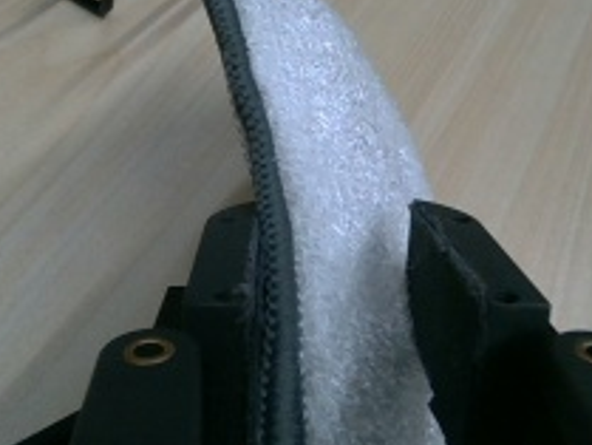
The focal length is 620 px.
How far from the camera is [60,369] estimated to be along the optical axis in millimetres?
140

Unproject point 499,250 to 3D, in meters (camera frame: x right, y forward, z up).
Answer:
(0.029, 0.089, -0.004)

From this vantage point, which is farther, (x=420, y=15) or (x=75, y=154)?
(x=420, y=15)

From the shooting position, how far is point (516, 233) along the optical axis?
0.636ft

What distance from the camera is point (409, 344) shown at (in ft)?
0.350

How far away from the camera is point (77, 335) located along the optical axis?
0.475 feet

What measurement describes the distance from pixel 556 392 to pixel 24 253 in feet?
0.420

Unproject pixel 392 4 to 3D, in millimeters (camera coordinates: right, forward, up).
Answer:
(37, 236, 84)

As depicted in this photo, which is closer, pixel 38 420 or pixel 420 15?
pixel 38 420

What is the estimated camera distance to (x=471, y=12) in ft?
0.805

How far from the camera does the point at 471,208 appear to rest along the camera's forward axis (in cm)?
19.4

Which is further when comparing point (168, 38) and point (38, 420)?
point (168, 38)

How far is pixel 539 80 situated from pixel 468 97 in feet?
0.116

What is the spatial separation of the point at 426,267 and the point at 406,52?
0.146m

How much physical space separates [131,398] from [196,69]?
150mm

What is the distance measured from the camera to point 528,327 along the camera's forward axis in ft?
0.245

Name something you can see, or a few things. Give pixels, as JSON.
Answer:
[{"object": "insole", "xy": [321, 145]}]

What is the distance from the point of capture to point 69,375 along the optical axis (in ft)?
0.459
